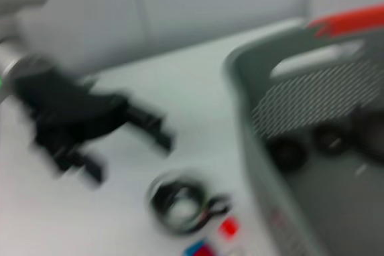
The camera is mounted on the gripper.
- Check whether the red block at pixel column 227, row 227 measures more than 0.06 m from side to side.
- no
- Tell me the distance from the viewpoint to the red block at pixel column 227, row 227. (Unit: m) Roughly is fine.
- Roughly 0.49 m.
